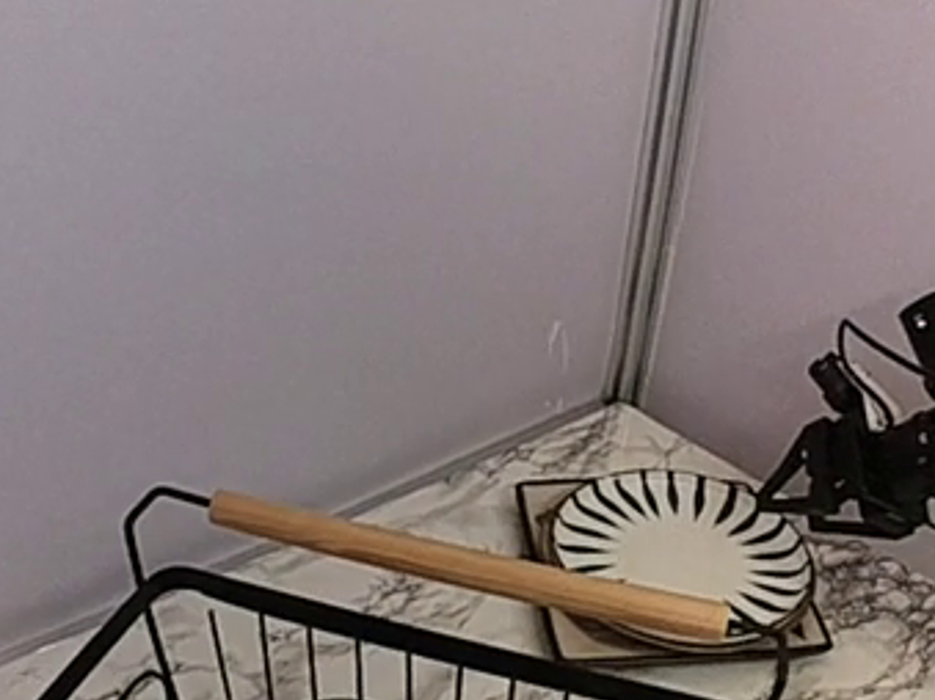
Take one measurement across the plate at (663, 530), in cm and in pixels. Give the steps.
True span ~ 20.2 cm
Edges: (554, 546), (812, 570)
Span in the image = sqrt((812 - 554)**2 + (570 - 546)**2) = 259 px
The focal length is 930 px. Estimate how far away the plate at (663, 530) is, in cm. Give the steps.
Depth = focal length * true span / span in the image = 930 * 20.2 / 259 = 72.5 cm
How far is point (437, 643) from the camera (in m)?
0.431
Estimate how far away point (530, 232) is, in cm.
79.5
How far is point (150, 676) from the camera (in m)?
0.564
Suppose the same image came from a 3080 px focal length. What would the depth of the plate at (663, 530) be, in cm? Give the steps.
Depth = focal length * true span / span in the image = 3080 * 20.2 / 259 = 240.2 cm
